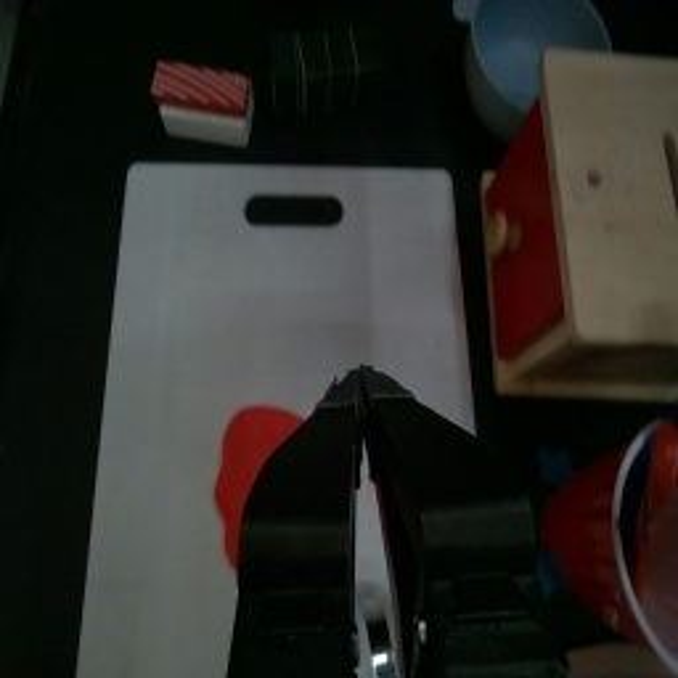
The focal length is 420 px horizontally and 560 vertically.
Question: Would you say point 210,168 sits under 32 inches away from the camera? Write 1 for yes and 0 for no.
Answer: 1

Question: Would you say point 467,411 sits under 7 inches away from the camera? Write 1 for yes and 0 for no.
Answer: 0

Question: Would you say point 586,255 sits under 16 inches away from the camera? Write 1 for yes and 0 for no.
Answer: 1

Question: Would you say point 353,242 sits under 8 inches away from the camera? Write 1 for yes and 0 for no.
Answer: 0

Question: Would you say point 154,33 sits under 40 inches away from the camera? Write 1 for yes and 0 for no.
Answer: 1

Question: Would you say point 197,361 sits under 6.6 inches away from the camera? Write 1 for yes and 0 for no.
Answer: 0

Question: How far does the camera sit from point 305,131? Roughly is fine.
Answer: approx. 14 inches

